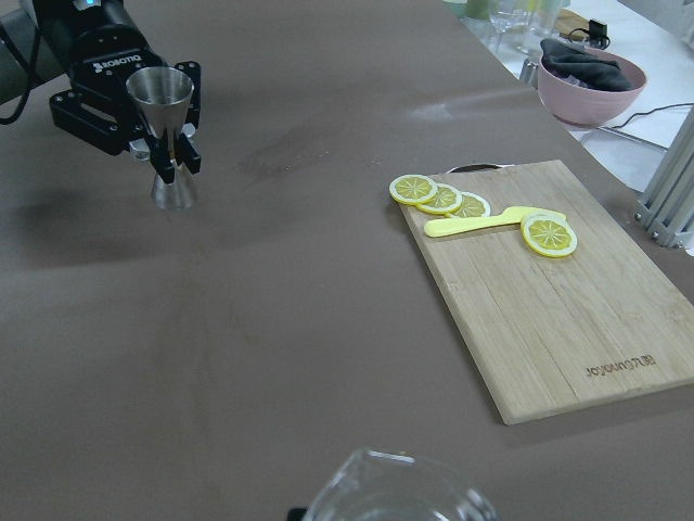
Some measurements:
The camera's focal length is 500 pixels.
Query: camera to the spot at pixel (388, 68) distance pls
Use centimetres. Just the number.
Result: 89.6
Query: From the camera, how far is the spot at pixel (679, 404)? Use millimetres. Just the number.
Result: 445
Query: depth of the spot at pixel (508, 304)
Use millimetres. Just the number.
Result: 497
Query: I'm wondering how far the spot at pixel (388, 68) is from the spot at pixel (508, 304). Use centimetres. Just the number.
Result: 56.0
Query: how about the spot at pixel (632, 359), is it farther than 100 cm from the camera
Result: no
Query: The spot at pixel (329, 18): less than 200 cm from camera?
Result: yes
